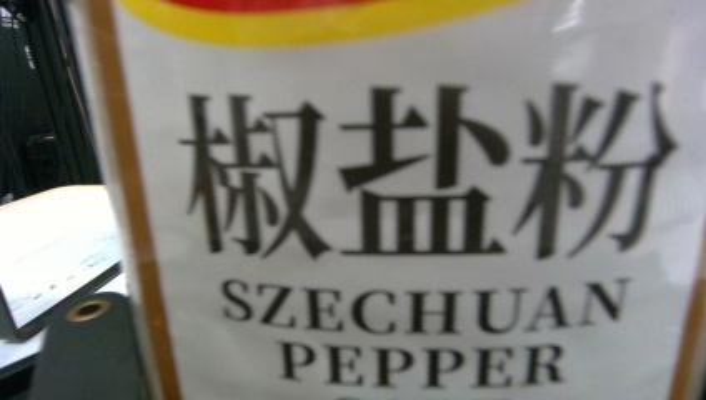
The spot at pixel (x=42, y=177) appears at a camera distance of 142 centimeters.
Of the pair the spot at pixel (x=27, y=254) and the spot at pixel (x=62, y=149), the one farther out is the spot at pixel (x=62, y=149).
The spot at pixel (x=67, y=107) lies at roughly 103 centimeters from the camera.
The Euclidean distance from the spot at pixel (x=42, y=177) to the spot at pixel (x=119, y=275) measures 161 centimeters.
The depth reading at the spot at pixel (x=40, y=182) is 143 centimeters.
